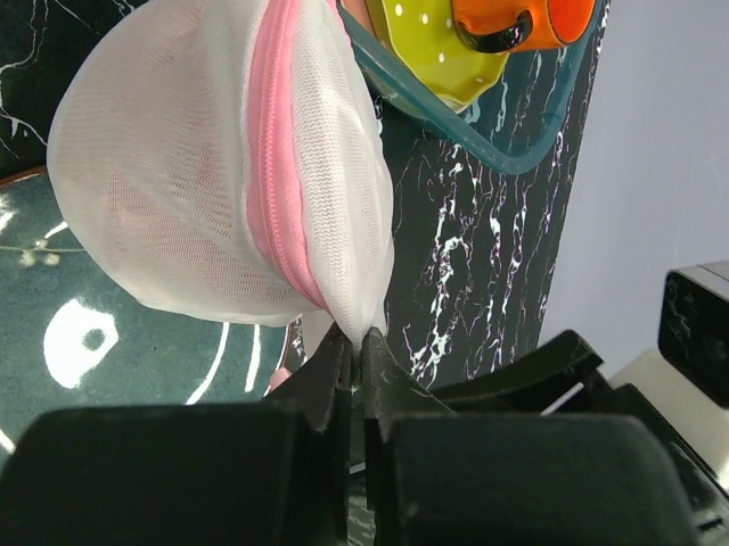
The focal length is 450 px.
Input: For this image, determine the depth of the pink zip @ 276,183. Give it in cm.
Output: 11.1 centimetres.
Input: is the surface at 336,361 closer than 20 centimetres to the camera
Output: Yes.
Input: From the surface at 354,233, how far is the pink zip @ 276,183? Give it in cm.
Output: 2.6 centimetres.
